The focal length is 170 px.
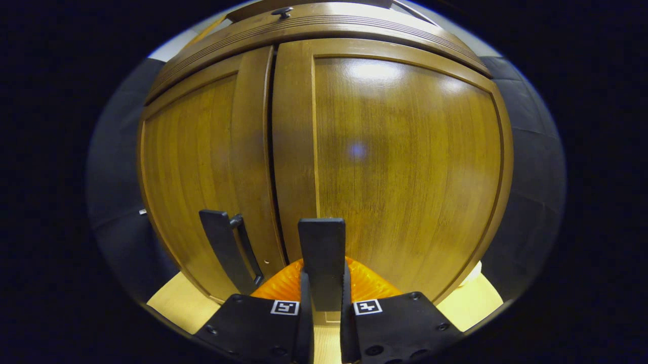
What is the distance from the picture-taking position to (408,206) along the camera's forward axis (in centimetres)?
15.6
